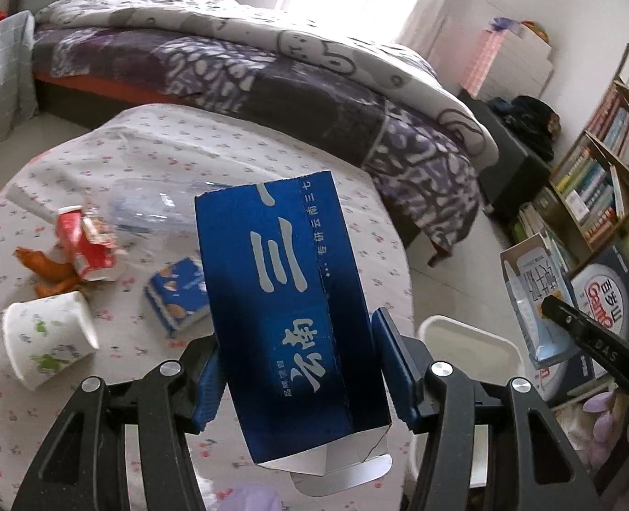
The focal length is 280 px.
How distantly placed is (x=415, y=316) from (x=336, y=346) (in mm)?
645

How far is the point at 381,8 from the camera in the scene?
1.65 m

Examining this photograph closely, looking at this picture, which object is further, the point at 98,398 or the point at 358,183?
the point at 358,183

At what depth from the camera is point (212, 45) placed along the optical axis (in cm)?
51.3

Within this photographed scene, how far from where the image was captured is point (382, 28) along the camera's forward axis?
5.850ft

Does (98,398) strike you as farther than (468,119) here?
No

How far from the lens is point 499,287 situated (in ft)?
2.90

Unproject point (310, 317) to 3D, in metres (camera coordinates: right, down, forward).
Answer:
(-0.002, 0.023, 0.102)

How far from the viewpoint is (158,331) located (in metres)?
0.22

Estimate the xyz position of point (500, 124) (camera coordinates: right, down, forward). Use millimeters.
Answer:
(1017, -698, 1173)

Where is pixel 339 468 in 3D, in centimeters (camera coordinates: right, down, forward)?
(1.1, 9.0, 9.4)

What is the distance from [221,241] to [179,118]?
17.64 inches

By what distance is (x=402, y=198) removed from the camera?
21.27 inches

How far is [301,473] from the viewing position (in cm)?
9.0

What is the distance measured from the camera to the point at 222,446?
0.603 ft

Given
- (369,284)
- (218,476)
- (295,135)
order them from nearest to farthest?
(218,476)
(369,284)
(295,135)

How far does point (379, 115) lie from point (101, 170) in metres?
0.49

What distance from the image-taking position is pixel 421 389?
0.239ft

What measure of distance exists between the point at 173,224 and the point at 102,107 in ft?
2.32

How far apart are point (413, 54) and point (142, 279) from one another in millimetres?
1707

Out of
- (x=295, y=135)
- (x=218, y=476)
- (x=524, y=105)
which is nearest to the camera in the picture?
(x=218, y=476)

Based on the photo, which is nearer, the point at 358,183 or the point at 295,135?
the point at 358,183

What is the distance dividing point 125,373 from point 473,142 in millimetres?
760
